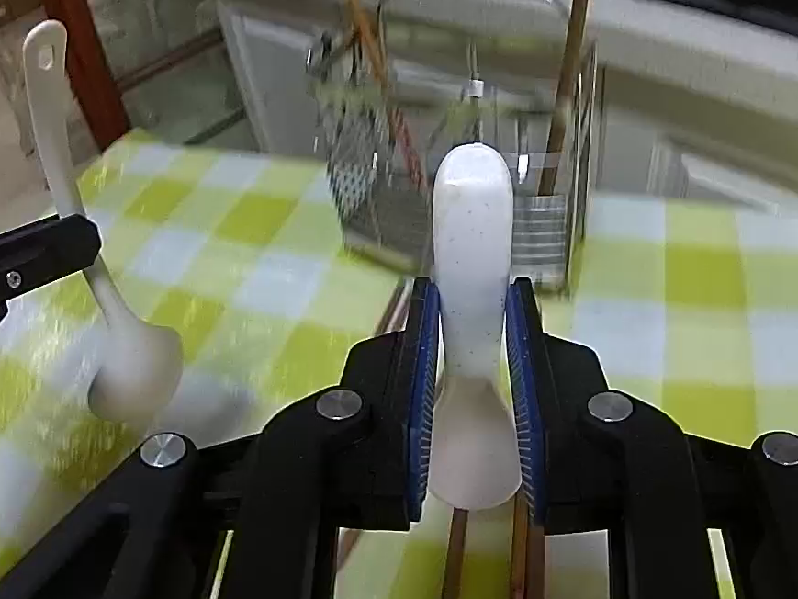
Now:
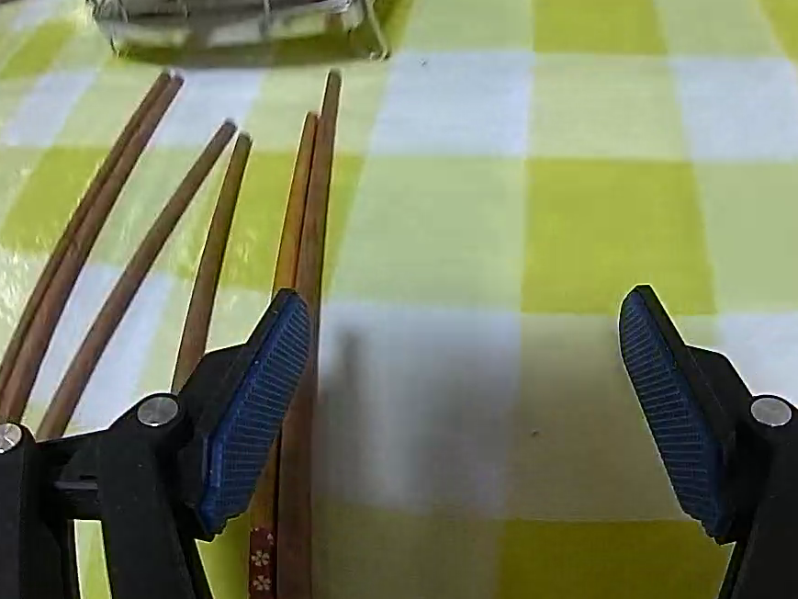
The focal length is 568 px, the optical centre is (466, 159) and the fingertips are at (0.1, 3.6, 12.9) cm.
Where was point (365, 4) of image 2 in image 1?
[566, 270]
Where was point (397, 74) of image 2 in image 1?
[578, 314]
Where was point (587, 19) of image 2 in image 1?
[698, 277]
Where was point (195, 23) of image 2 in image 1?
[417, 248]
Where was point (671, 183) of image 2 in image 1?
[743, 400]
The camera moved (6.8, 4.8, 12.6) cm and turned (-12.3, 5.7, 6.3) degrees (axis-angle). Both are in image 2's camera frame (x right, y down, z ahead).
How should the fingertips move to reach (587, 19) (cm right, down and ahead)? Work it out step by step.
Match in image 1: (698, 277)
Lens distortion: too large to triangulate
Estimated depth ≈ 23.8 cm
Right of the camera ≈ 5.3 cm
Down from the camera ≈ -6.1 cm
Offset = (right, down, depth) − fingertips = (5.3, -6.1, 23.8) − (0.1, 3.6, 12.9) = (5.2, -9.7, 10.9) cm
Between the fingers? no
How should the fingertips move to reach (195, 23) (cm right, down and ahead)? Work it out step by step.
Match in image 1: (417, 248)
Lens distortion: too large to triangulate
Estimated depth ≈ 21.6 cm
Right of the camera ≈ -11.5 cm
Down from the camera ≈ -5.7 cm
Offset = (right, down, depth) − fingertips = (-11.5, -5.7, 21.6) − (0.1, 3.6, 12.9) = (-11.6, -9.3, 8.7) cm
Between the fingers? no
